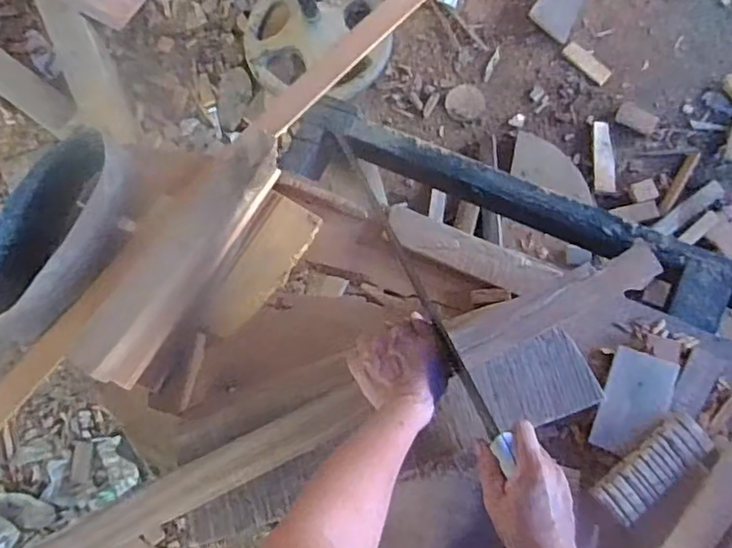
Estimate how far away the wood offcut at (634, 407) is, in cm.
65.8
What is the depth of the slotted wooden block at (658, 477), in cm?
62.8
